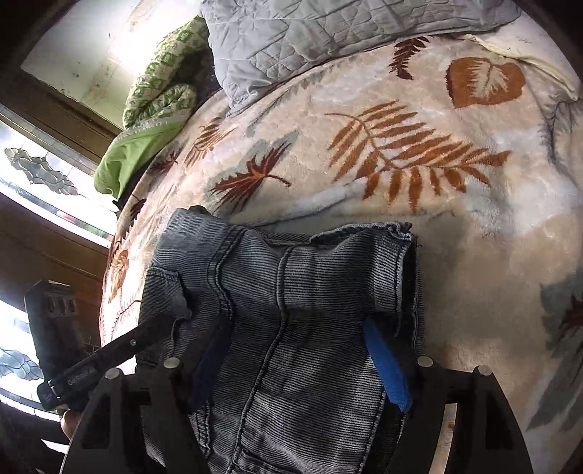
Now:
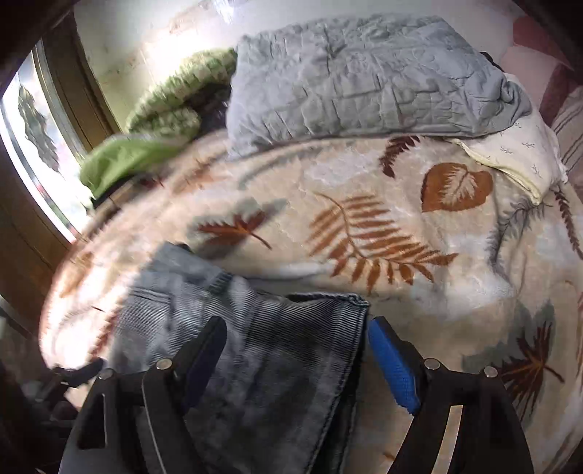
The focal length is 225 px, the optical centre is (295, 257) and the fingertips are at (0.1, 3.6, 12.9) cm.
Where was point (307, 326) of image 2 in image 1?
[340, 276]
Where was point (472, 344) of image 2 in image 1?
[550, 268]
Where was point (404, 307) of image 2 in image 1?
[461, 224]
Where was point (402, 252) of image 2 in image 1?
[444, 154]
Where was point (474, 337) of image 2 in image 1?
[552, 259]
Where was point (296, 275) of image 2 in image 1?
[323, 205]
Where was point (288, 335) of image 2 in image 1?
[319, 290]
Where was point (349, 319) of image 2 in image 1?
[388, 262]
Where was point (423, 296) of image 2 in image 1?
[482, 206]
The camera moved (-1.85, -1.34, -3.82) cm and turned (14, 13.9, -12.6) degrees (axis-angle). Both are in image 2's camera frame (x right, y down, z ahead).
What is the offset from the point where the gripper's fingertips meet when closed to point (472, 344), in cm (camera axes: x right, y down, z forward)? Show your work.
In image 1: (550, 268)
Lens distortion: too large to triangulate
Estimated depth ≈ 12.6 cm
Right of the camera ≈ 14.0 cm
Down from the camera ≈ 6.8 cm
Offset = (right, down, depth) − fingertips = (14.0, 6.8, 12.6) − (0.1, 3.6, 12.9) = (13.9, 3.2, -0.3) cm
Between the fingers? no
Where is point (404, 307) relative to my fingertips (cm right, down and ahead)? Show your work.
In image 1: (461, 224)
Lens distortion: too large to triangulate
Estimated depth ≈ 16.3 cm
Right of the camera ≈ 8.8 cm
Down from the camera ≈ 4.1 cm
Offset = (right, down, depth) − fingertips = (8.8, 4.1, 16.3) − (0.1, 3.6, 12.9) = (8.7, 0.5, 3.4) cm
Between the fingers? no
